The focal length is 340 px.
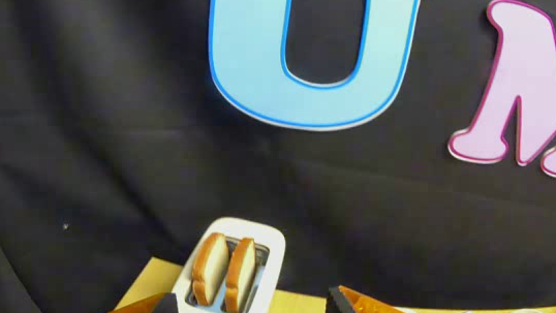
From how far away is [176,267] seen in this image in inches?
23.27

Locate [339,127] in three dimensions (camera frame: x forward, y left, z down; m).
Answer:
(0.469, -0.089, -0.047)

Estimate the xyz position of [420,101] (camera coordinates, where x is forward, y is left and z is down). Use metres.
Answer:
(0.443, -0.207, -0.089)

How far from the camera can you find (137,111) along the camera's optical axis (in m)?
0.48

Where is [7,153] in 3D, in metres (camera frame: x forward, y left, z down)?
(0.491, 0.528, -0.008)

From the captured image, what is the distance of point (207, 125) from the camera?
1.598ft

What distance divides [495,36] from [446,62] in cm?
10.0

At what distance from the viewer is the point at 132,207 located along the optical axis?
572mm

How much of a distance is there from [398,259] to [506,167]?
0.27 meters

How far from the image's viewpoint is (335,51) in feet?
1.40

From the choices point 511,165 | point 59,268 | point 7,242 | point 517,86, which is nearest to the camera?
point 517,86

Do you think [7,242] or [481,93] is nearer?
[481,93]

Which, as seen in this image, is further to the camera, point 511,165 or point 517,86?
point 511,165

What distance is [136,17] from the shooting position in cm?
42.3

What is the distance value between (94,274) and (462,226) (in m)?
0.80

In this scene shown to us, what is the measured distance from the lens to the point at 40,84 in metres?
0.46

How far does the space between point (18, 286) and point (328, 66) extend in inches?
34.98

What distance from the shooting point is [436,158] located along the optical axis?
475mm

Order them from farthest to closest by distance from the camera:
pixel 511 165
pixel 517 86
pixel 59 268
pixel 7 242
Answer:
pixel 59 268 > pixel 7 242 > pixel 511 165 > pixel 517 86

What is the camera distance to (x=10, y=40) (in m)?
0.41

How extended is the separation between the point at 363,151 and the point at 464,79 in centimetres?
20.1

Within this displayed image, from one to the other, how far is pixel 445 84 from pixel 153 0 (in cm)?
44.8
